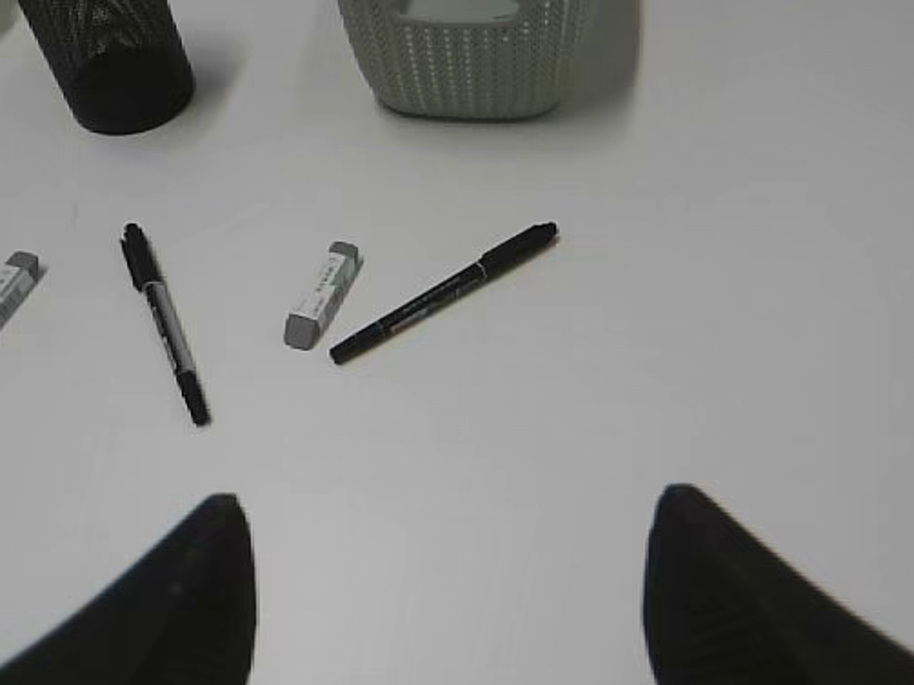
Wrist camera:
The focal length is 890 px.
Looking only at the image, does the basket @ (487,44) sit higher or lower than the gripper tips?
In the image, the basket @ (487,44) appears higher than the gripper tips.
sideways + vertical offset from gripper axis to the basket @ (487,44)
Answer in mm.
You'd move 26 mm right and 36 mm up.
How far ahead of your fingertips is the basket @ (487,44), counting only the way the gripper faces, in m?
Looks like 0.400 m.
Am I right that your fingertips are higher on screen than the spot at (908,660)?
Yes.
